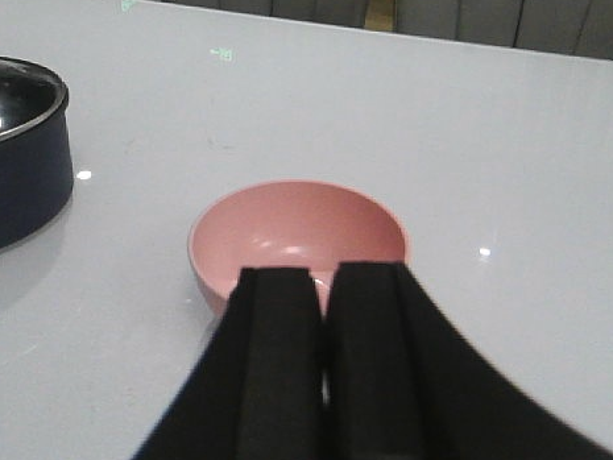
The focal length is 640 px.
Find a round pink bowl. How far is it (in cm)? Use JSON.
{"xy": [288, 223], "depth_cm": 45.5}
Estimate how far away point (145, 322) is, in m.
0.409
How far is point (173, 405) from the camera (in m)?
0.075
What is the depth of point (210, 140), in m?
0.625
